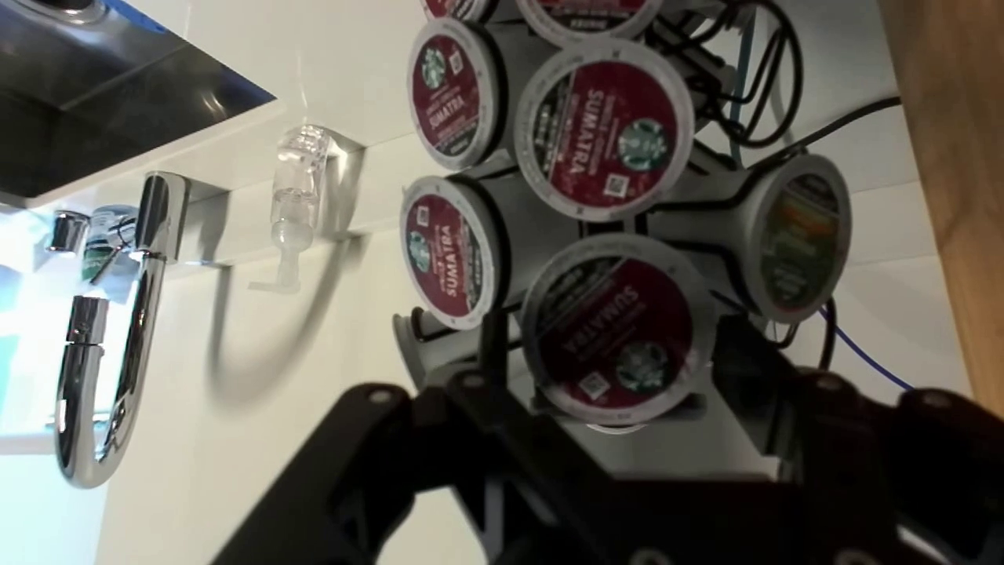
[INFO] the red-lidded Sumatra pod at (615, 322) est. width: 0.049 meters
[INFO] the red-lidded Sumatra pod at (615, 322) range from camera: 0.146 meters
